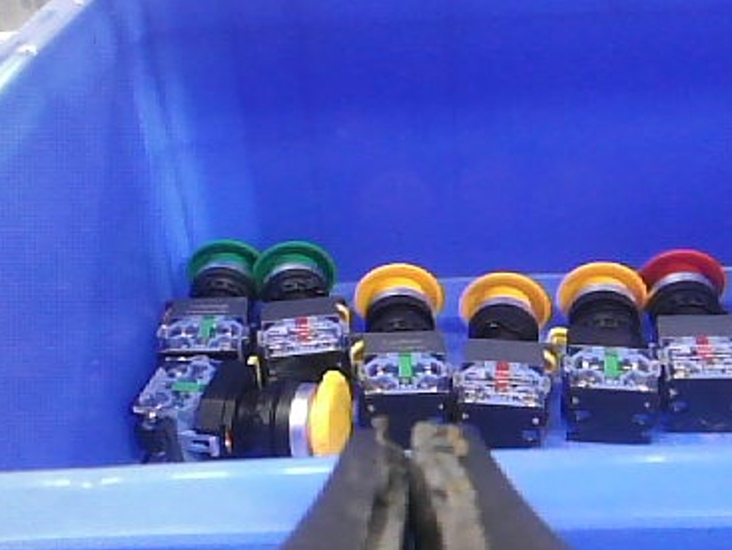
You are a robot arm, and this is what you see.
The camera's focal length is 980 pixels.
Please tell me the depth of point [260, 22] as seen from the camera. Answer: Approx. 405 millimeters
what is distance of point [697, 102] to the camera Answer: Approx. 415 millimeters
Is the camera closer to point [276, 162] than to point [86, 321]? Answer: No
How far apart are point [697, 102] and point [260, 22] in real space, point to point? Answer: Approx. 187 millimeters
Of point [703, 317] and point [18, 64], which one is farther from the camera? Answer: Point [703, 317]
